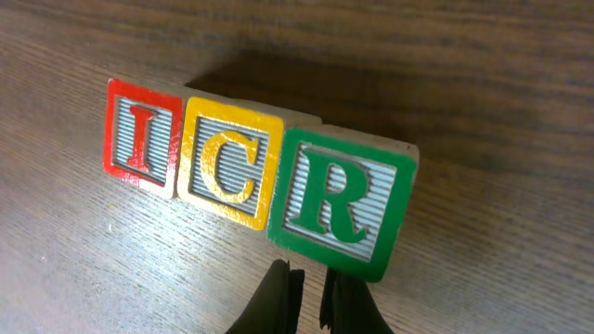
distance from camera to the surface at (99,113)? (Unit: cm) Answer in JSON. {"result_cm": 14}
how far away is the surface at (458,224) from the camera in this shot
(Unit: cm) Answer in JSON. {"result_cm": 9}
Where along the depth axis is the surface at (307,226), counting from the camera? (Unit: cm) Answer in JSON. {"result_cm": 7}
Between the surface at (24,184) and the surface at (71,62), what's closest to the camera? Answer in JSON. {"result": "surface at (71,62)"}
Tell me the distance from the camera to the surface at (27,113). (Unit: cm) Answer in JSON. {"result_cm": 16}
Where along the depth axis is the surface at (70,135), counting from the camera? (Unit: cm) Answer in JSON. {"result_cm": 15}
